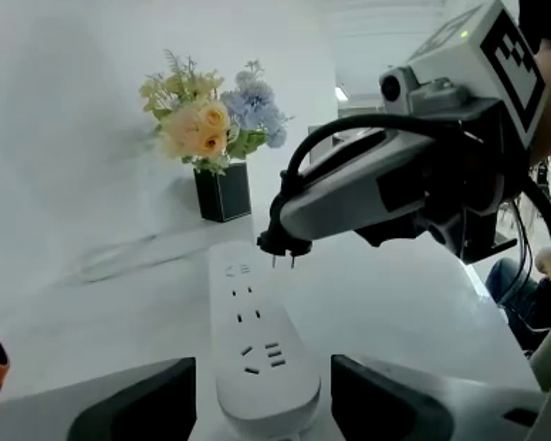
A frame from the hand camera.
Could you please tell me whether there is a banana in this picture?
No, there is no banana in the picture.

how far is the point at (225, 396) from the plug at (280, 246) in real life
In centimeters, please.
Around 8.7 centimetres

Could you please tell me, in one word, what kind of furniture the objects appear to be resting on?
Table

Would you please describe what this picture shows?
A gripper holds a black plug above a white power strip on a white surface, with a dark pot of yellow, peach and blue flowers behind it and another gripper's black-tipped fingers in the foreground.

